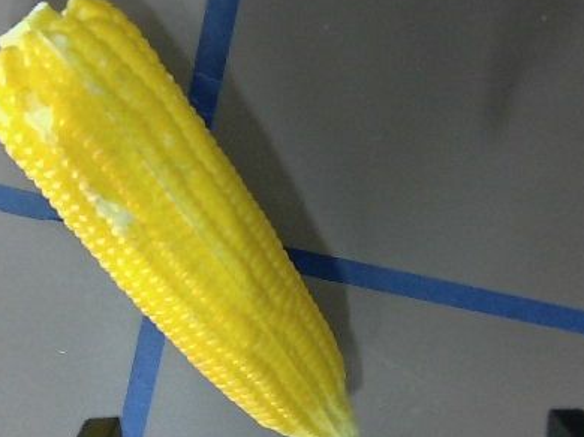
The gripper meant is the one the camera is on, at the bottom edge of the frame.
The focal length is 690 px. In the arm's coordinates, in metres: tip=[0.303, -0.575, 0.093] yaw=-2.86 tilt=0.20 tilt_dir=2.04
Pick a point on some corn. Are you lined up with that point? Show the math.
Corn: at (80, 99)
Going straight down, the gripper lands at: (304, 286)
Gap right in the image ≈ -0.060 m
Gap up in the image ≈ 0.069 m
Image right, in the arm's axes = (cos(yaw), sin(yaw)) = (cos(-2.86), sin(-2.86)) = (-0.961, -0.278)
Image up, in the arm's axes = (-sin(yaw), cos(yaw)) = (0.278, -0.961)
Move = gap right * image right + gap up * image up = -0.060 * (-0.961, -0.278) + 0.069 * (0.278, -0.961) = (0.077, -0.050) m
Goal = tip + move = (0.303, -0.575) + (0.077, -0.050) = (0.380, -0.625) m
Length of the move = sqrt(0.077^2 + (-0.050)^2) = 0.092 m
Lined up (within 0.02 m)? 0.092 >= 0.02, so no
